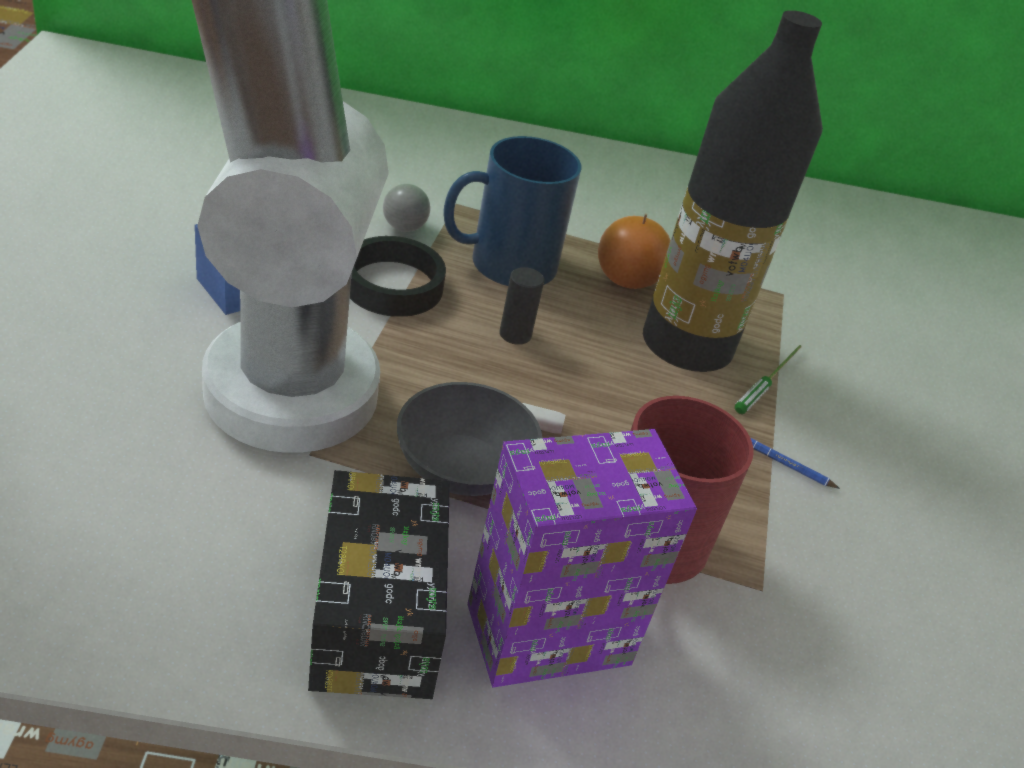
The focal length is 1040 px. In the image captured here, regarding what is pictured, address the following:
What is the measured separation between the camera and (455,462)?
0.801 metres

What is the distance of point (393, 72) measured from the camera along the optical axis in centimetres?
124.0

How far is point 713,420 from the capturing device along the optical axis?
2.447ft

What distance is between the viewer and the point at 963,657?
0.745 m

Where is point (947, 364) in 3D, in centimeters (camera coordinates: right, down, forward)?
(42.6, -1.9, 102.0)

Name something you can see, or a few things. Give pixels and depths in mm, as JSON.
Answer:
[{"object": "cylinder", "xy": [521, 305], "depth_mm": 901}]

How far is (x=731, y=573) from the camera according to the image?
76.8 cm

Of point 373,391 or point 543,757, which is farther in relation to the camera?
point 373,391

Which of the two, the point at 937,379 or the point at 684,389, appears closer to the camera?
the point at 684,389

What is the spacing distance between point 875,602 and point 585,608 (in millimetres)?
267

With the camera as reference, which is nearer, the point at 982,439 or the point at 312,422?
the point at 312,422

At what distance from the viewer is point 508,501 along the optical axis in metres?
0.605

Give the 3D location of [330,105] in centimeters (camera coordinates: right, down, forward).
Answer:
(-11.4, -17.5, 65.3)

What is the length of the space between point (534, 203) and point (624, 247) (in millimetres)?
104

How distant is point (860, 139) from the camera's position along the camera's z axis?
124.7 cm

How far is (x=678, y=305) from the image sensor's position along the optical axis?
0.910m

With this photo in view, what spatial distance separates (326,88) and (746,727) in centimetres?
48.5

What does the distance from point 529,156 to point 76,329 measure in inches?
17.15
